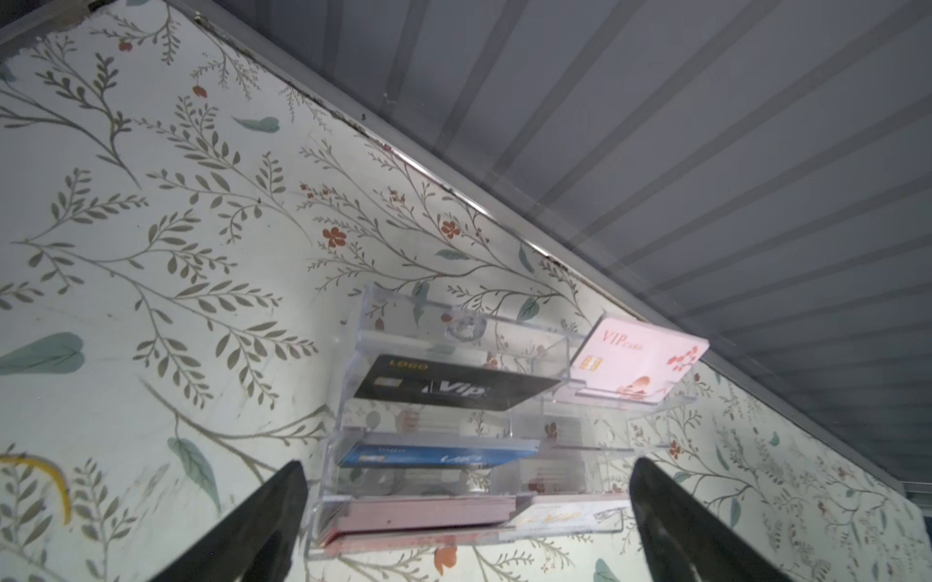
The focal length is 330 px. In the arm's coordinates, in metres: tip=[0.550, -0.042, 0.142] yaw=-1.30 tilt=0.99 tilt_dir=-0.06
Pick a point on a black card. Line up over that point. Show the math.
Black card: at (443, 388)
Going straight down, the gripper lands at: (368, 470)
Error right in the image ≈ 0.014 m
Error up in the image ≈ 0.033 m
Image right, in the arm's axes = (cos(yaw), sin(yaw)) = (cos(-1.30), sin(-1.30)) = (0.267, -0.964)
Image up, in the arm's axes = (-sin(yaw), cos(yaw)) = (0.964, 0.267)
Move = error right × image right + error up × image up = 0.014 × (0.267, -0.964) + 0.033 × (0.964, 0.267) = (0.036, -0.005) m
Target = tip + move = (0.550, -0.042) + (0.036, -0.005) = (0.586, -0.047) m
Distance to move = √(0.036² + (-0.005)²) = 0.036 m
Lined up to begin with (within 0.02 m)? 0.036 ≥ 0.02, so no
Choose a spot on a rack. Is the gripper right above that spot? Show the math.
Rack: at (454, 342)
Going straight down, the gripper lands at: (368, 470)
Error right in the image ≈ 0.052 m
Error up in the image ≈ 0.078 m
Image right, in the arm's axes = (cos(yaw), sin(yaw)) = (cos(-1.30), sin(-1.30)) = (0.267, -0.964)
Image up, in the arm's axes = (-sin(yaw), cos(yaw)) = (0.964, 0.267)
Move = error right × image right + error up × image up = 0.052 × (0.267, -0.964) + 0.078 × (0.964, 0.267) = (0.089, -0.029) m
Target = tip + move = (0.550, -0.042) + (0.089, -0.029) = (0.639, -0.071) m
Distance to move = √(0.089² + (-0.029)²) = 0.094 m
Lined up (within 0.02 m)? 0.094 ≥ 0.02, so no
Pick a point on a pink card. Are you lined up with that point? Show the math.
Pink card: at (635, 363)
Going straight down, the gripper lands at: (368, 470)
Error right in the image ≈ 0.122 m
Error up in the image ≈ 0.051 m
Image right, in the arm's axes = (cos(yaw), sin(yaw)) = (cos(-1.30), sin(-1.30)) = (0.267, -0.964)
Image up, in the arm's axes = (-sin(yaw), cos(yaw)) = (0.964, 0.267)
Move = error right × image right + error up × image up = 0.122 × (0.267, -0.964) + 0.051 × (0.964, 0.267) = (0.082, -0.104) m
Target = tip + move = (0.550, -0.042) + (0.082, -0.104) = (0.632, -0.146) m
Distance to move = √(0.082² + (-0.104)²) = 0.132 m
Lined up (within 0.02 m)? 0.132 ≥ 0.02, so no
